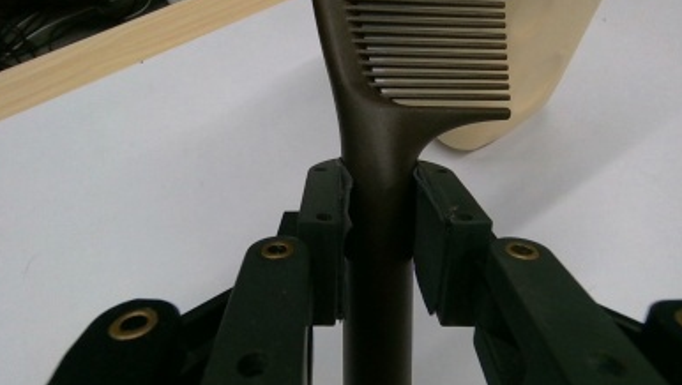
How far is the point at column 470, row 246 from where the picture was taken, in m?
0.077 metres
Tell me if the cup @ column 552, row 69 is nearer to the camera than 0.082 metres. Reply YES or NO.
NO
